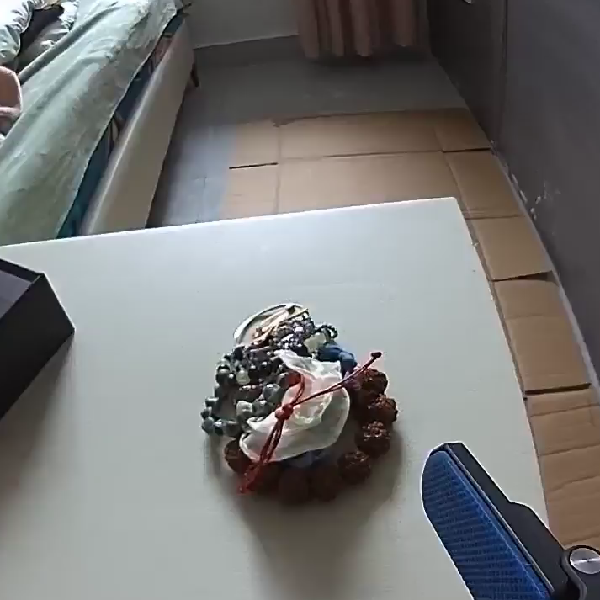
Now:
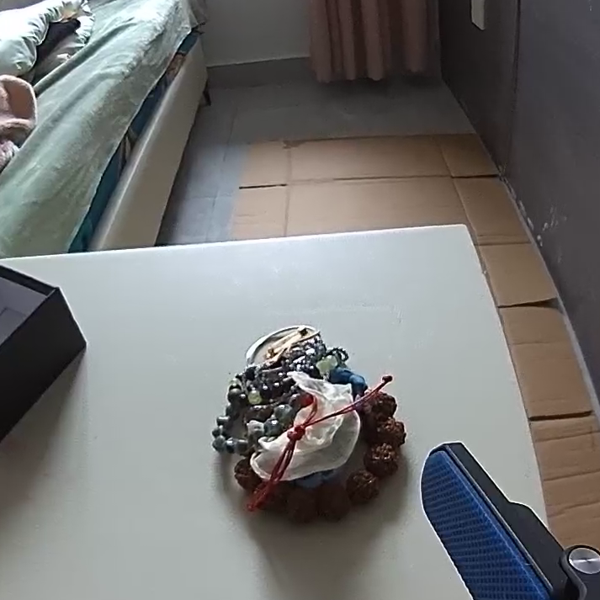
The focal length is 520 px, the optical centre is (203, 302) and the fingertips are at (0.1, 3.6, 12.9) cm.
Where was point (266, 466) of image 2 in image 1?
[255, 447]
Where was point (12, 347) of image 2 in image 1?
out of view
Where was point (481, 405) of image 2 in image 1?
[475, 381]
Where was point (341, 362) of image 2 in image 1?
[330, 339]
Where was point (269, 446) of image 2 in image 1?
[258, 426]
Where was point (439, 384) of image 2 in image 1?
[431, 361]
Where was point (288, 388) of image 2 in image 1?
[275, 367]
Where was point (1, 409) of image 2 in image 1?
out of view
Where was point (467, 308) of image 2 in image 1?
[459, 283]
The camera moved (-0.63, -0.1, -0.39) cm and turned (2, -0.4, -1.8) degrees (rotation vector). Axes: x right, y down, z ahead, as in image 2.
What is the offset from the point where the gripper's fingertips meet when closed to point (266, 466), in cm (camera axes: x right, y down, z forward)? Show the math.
Same point in image 1: (255, 447)
Lens distortion: small
Without the rotation = (255, 447) rotated by (-2, 0.4, 1.8) degrees = (254, 469)
Parallax in x = 254 - 266 = -12 px
Pixels from centre = 254 - 203 = 51 px
Depth = (focal length * move right - pixels from centre * move ahead) / parallax = (520 * (-0.63) - 51 * (-0.39)) / (-12) = (-327.6 - (-19.89)) / (-12) = -307.71 / (-12) = 25.6 cm
Right of the camera ~ 3.3 cm
Down from the camera ~ 8.5 cm
Offset = (right, down, depth) - fingertips = (3.3, 8.5, 25.6) - (0.1, 3.6, 12.9) = (3.2, 4.9, 12.7) cm
Between the fingers? no
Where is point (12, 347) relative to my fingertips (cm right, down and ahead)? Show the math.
Same point in image 1: out of view, so can't triangulate
Estimated depth ~ 32.1 cm
Right of the camera ~ -12.4 cm
Down from the camera ~ 3.0 cm
Offset = (right, down, depth) - fingertips = (-12.4, 3.0, 32.1) - (0.1, 3.6, 12.9) = (-12.5, -0.6, 19.2) cm
Between the fingers? no
